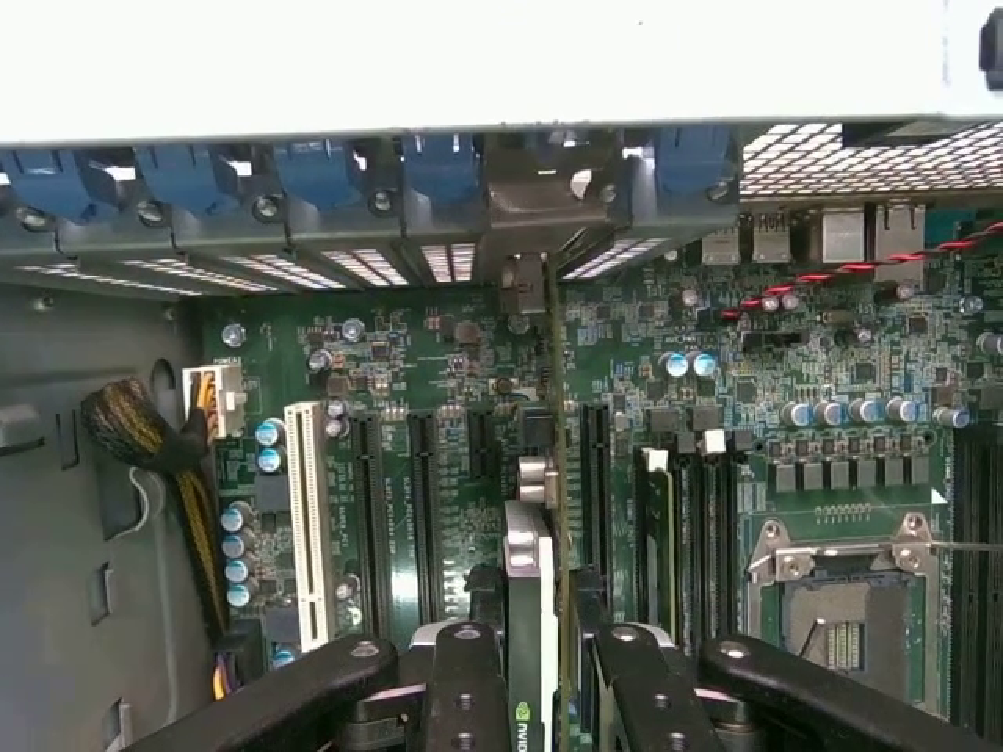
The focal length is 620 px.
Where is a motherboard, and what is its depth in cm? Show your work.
Pixel: (760, 466)
Edge pixels: (216, 466), (958, 482)
Size in the image = √((958 − 216)² + (482 − 466)²) = 742 px
True size ≈ 28.1 cm
Distance from the camera = focal length × true size / size in the image = 620 × 28.1 / 742 = 23.5 cm
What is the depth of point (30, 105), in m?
0.068
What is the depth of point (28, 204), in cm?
10.0
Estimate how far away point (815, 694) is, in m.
0.089
